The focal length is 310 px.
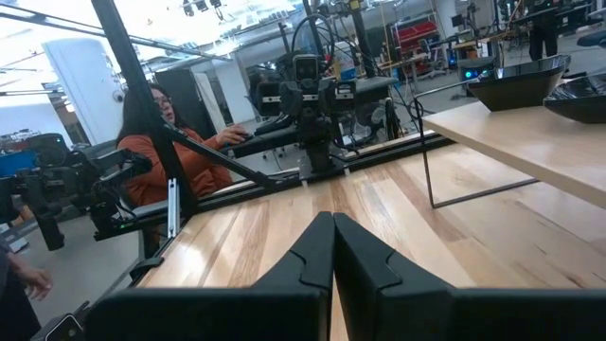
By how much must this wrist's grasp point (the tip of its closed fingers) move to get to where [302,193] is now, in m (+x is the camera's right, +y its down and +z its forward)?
(-0.010, 0.031, 0.599)

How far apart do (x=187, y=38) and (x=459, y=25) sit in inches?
145.17

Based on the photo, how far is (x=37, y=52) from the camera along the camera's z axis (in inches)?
129.71

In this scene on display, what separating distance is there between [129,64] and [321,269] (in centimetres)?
75.9

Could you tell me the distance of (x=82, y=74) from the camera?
3.44 meters

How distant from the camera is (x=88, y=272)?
99.93 inches

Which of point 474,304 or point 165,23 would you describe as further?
point 165,23

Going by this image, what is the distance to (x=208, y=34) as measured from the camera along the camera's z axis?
4277mm

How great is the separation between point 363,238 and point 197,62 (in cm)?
483.5

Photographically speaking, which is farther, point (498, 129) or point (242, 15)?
point (242, 15)

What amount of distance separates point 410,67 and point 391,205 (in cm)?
430.1

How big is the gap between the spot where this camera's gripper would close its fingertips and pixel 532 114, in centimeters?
31.1

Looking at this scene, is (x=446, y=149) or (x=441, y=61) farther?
(x=441, y=61)

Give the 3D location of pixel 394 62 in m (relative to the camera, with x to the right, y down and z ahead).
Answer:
(1.298, -1.544, 4.294)

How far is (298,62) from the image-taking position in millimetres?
588

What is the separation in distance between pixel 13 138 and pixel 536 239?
14.476ft

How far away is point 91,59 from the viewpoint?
136.61 inches

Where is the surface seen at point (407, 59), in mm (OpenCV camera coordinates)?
(1484, -1596, 4285)

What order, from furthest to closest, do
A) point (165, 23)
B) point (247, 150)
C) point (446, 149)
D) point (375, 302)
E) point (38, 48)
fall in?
point (165, 23) > point (38, 48) > point (247, 150) > point (446, 149) > point (375, 302)

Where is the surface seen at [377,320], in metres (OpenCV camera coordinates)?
(0.015, 0.029, 0.060)

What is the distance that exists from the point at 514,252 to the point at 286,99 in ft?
1.38

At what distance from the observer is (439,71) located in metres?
4.28

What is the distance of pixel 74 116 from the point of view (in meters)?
3.51

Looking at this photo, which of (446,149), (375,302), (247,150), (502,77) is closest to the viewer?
(375,302)

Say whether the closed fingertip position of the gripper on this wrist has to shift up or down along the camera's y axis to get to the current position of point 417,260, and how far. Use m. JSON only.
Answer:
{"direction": "down", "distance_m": 0.092}

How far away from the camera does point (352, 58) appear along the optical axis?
1540mm

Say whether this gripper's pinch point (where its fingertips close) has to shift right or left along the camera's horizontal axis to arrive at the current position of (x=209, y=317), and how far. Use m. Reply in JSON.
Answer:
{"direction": "left", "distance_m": 0.021}
